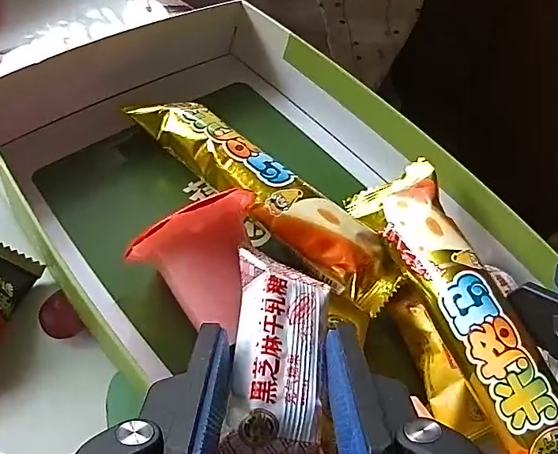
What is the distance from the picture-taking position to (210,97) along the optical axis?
23.1 cm

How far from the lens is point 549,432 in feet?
0.376

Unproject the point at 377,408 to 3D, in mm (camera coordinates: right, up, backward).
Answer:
(18, -34, -84)

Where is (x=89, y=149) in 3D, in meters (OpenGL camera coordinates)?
(-0.081, 0.033, -0.195)

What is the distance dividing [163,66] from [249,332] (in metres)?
0.158

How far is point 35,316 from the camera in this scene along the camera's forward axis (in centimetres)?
15.1

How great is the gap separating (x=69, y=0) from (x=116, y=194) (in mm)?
178

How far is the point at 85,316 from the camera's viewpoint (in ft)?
0.461

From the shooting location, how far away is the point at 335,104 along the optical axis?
0.223 metres

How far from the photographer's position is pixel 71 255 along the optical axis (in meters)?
0.165

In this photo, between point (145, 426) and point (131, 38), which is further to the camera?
point (131, 38)

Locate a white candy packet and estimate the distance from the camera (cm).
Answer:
(284,357), 11.6 cm

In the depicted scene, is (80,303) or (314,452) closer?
(314,452)

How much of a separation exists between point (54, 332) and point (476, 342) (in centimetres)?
13.7

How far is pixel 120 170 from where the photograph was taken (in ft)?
0.634

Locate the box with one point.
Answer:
(150, 357)

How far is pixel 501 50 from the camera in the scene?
0.772m

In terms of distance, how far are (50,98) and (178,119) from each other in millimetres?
59

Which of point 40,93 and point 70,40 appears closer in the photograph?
point 40,93
